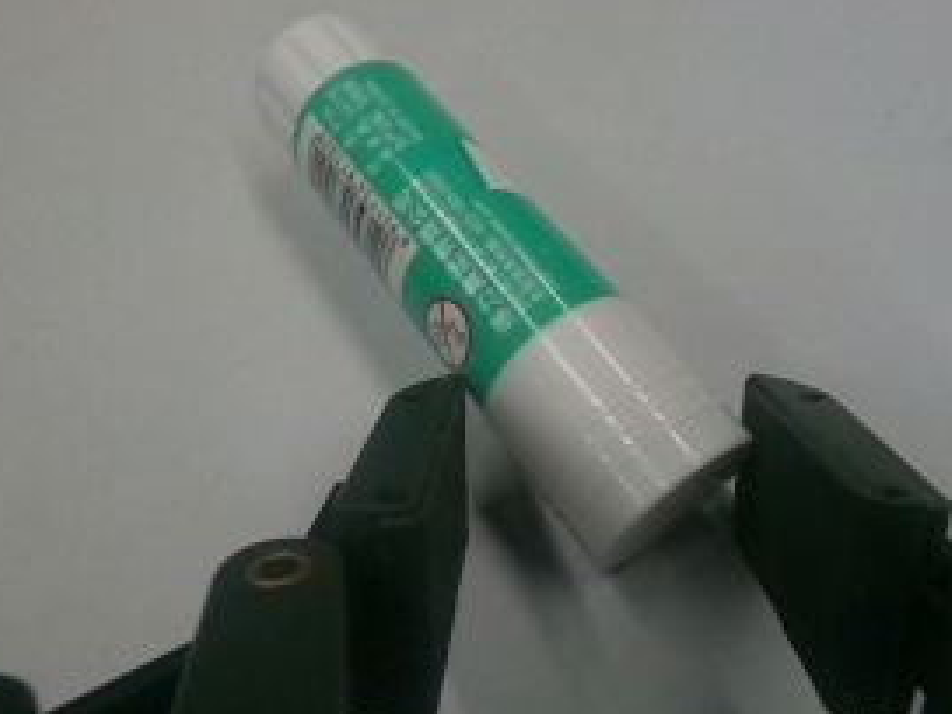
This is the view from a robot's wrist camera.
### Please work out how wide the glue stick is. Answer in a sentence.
The true width of the glue stick is 0.020 m.

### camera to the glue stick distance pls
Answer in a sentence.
The distance from the camera to the glue stick comes out to 0.087 m.

